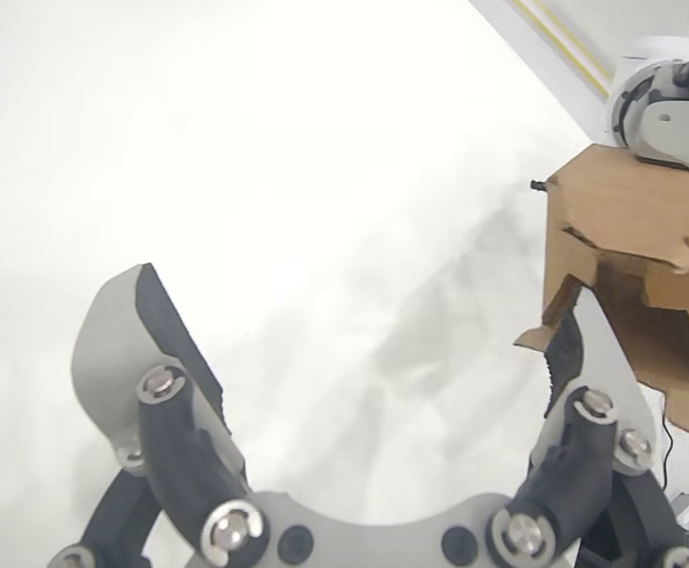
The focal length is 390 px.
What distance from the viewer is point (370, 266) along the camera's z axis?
29.1 centimetres

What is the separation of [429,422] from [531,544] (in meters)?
0.214

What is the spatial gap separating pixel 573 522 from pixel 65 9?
38.0 cm

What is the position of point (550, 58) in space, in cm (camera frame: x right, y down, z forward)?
(127.3, -140.9, 218.6)

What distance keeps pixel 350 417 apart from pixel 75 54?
0.962 ft

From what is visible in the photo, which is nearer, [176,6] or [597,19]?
[176,6]

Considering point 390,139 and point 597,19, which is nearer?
point 390,139

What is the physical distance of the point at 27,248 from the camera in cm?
20.2

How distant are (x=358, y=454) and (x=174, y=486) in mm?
186

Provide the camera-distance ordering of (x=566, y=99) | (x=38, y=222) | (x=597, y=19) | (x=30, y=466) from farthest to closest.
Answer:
(x=597, y=19), (x=566, y=99), (x=38, y=222), (x=30, y=466)

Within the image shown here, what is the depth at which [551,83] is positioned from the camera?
202.8 centimetres

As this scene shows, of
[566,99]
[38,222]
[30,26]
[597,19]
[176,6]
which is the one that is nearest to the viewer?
[38,222]

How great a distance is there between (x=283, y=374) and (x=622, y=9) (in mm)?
3142

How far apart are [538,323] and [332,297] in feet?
0.700

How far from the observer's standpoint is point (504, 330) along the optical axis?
1.076 feet

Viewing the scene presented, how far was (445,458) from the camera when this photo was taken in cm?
25.8

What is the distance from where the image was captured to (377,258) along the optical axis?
0.298 meters

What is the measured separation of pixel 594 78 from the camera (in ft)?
7.580

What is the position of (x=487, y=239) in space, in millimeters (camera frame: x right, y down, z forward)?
(141, -44, 364)

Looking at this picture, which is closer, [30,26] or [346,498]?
[346,498]

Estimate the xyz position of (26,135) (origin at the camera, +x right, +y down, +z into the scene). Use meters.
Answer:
(-0.179, -0.084, 0.221)

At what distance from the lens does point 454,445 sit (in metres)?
0.265

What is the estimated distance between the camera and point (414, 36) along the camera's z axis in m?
0.449
